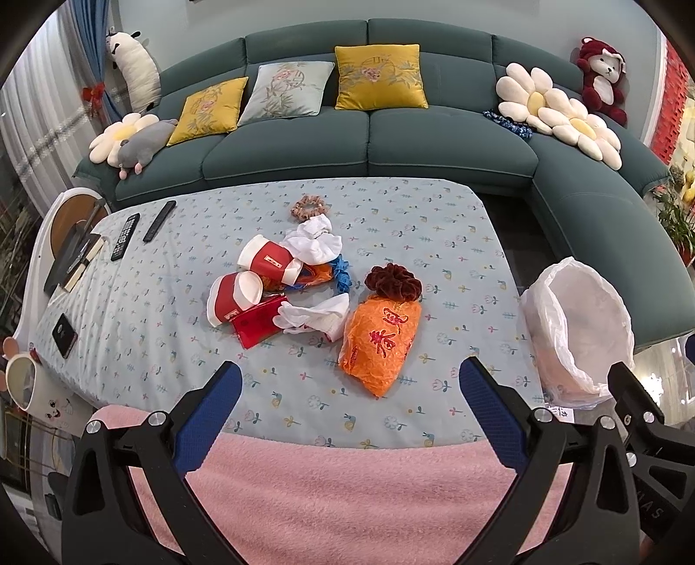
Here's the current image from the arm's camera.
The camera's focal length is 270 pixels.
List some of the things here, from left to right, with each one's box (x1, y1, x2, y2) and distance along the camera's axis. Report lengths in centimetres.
black remote control: [111, 213, 140, 262], 53.2 cm
black remote control: [143, 200, 176, 243], 60.7 cm
yellow pillow: [167, 77, 248, 146], 104.0 cm
red paper cup: [207, 271, 262, 327], 35.2 cm
red packet: [231, 294, 287, 349], 36.8 cm
red paper cup: [238, 235, 303, 286], 37.5 cm
white flower cushion: [238, 61, 334, 126], 98.1 cm
orange plastic bag: [261, 263, 333, 292], 42.2 cm
brown scrunchie: [291, 195, 327, 222], 53.9 cm
blue scrunchie: [328, 254, 352, 293], 40.9 cm
yellow pillow: [335, 44, 428, 110], 96.6 cm
orange plastic bag: [339, 295, 421, 397], 32.2 cm
brown scrunchie: [365, 263, 422, 302], 35.8 cm
blue scrunchie: [483, 110, 533, 140], 87.7 cm

